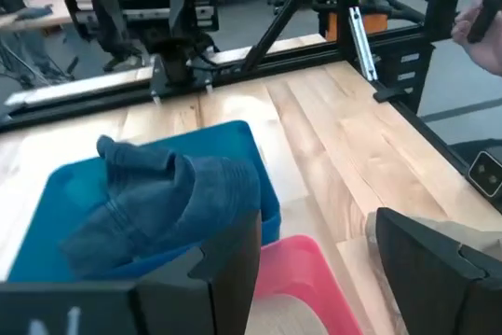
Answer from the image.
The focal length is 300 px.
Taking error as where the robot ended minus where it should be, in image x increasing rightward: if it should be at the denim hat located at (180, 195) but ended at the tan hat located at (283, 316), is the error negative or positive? positive
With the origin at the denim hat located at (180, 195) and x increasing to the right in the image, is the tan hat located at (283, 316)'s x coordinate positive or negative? positive
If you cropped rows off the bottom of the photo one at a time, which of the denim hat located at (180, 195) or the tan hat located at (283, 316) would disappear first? the tan hat
